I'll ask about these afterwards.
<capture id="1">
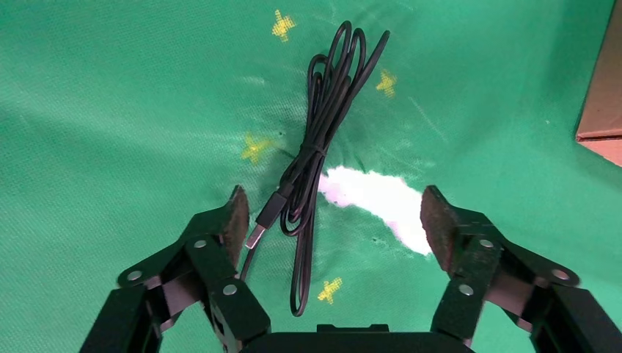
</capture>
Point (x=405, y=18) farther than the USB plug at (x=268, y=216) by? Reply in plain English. Roughly 2.9 cm.
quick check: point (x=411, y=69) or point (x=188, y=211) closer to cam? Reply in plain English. The closer one is point (x=188, y=211).
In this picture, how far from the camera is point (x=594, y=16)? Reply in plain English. Roughly 23.3 cm from the viewpoint.
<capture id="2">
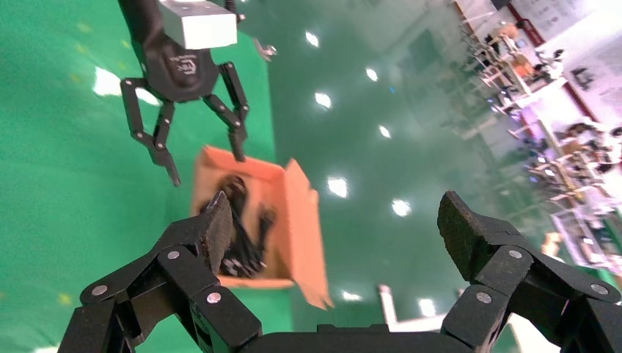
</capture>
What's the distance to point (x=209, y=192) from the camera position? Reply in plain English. I'd estimate 58.1 cm.
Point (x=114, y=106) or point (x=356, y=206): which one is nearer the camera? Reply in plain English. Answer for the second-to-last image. Point (x=114, y=106).
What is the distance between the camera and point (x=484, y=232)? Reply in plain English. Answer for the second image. 11.2 cm from the camera.
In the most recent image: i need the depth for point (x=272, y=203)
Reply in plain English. 66.2 cm from the camera.
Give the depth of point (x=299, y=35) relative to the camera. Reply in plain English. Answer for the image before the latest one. Maybe 17.9 cm.
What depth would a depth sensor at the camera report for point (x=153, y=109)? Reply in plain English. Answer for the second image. The camera is 59.4 cm from point (x=153, y=109).
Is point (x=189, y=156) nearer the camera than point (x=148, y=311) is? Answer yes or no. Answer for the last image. no
